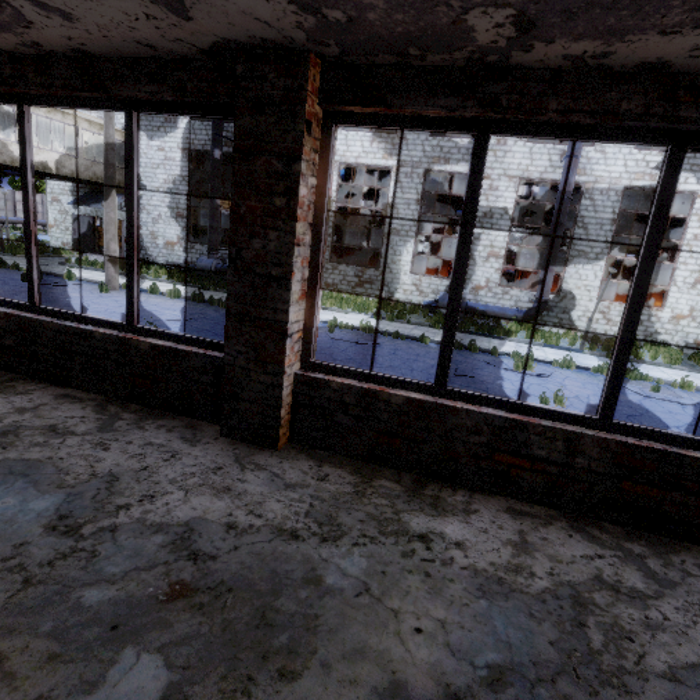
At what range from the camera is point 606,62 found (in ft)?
9.09

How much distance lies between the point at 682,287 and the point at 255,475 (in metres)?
22.4

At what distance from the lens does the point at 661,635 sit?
2.39 m

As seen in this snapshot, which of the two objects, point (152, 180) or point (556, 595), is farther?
point (152, 180)

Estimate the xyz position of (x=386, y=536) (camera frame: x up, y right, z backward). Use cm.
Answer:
(-127, 26, -300)

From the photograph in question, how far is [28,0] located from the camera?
3.11 meters

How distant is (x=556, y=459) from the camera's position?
3449 mm

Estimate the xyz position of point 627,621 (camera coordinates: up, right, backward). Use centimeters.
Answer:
(-156, 160, -246)

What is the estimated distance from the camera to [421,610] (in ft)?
7.90

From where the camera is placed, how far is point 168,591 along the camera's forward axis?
93.8 inches

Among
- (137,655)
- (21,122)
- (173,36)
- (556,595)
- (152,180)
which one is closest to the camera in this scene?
(137,655)

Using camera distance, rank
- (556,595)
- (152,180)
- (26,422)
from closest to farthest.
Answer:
(556,595)
(26,422)
(152,180)

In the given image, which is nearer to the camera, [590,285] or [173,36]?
[173,36]

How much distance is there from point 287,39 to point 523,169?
66.3 feet

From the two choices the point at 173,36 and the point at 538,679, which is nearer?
the point at 538,679

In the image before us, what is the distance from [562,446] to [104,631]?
10.4ft

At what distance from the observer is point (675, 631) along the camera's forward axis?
242 cm

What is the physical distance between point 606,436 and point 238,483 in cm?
286

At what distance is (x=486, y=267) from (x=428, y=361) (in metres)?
10.9

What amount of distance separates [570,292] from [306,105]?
20487 millimetres

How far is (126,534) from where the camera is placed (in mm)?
2777

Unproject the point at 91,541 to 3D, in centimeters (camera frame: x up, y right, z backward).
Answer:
(-114, -152, -269)

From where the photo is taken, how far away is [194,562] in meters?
2.60
